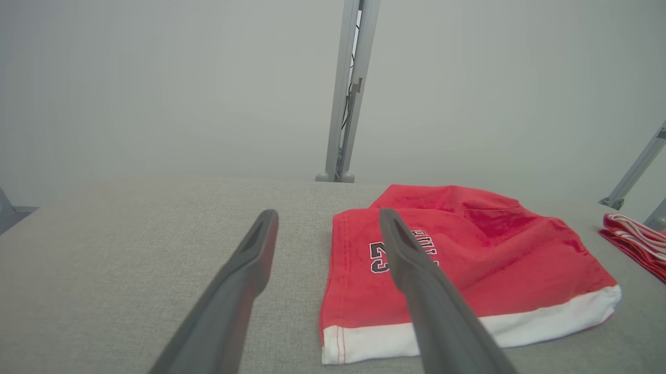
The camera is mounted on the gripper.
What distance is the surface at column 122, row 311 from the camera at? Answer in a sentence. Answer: The depth is 20.5 centimeters.
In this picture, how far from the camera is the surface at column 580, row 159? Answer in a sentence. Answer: The depth is 75.3 centimeters.
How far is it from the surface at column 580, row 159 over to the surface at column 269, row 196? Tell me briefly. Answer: approx 93.5 centimeters
